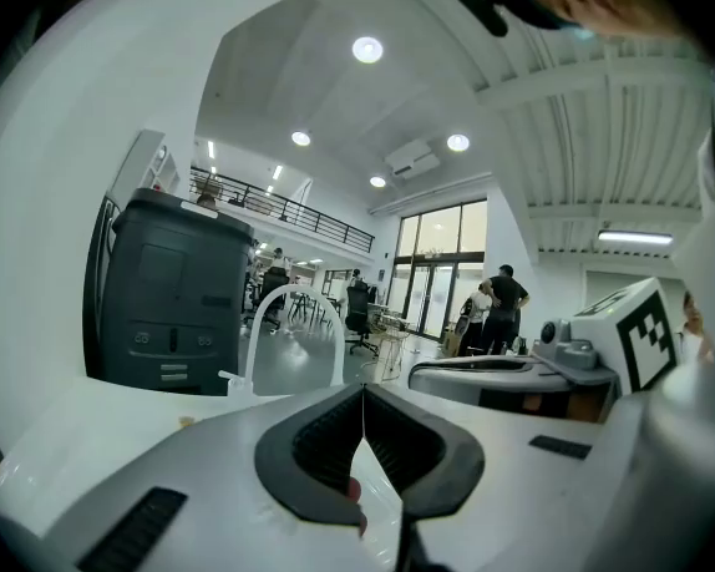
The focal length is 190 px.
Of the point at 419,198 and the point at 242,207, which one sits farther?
the point at 419,198

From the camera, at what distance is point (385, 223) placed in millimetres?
7081

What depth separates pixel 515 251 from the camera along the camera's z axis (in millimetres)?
3549

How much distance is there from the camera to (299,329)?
338.3 centimetres

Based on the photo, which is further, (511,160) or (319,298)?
(511,160)

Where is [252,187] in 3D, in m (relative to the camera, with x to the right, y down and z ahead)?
(-3.175, -3.012, 4.941)

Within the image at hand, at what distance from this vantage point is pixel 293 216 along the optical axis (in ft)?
18.824

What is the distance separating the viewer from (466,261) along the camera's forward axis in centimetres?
479.8

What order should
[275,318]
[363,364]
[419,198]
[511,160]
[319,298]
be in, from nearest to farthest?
[319,298]
[511,160]
[363,364]
[275,318]
[419,198]

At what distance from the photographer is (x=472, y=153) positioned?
388.2 centimetres

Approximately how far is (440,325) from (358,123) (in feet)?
19.041

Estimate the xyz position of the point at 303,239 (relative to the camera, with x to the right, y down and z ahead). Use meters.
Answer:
(-1.748, -1.502, 5.890)

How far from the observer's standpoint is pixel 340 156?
16.624 feet

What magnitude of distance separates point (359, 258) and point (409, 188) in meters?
2.972

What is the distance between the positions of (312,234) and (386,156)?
3.311 metres

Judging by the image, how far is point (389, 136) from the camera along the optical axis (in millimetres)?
4122

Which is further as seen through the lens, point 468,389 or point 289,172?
point 289,172

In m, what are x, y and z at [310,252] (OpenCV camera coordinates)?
(-1.552, -1.129, 6.125)

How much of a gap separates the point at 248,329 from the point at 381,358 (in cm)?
216.7

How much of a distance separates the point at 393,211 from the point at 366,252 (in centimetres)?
185.0

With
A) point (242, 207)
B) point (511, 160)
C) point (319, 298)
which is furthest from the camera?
point (242, 207)

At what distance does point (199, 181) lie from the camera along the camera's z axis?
398.4cm

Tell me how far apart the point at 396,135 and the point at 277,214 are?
4158 mm
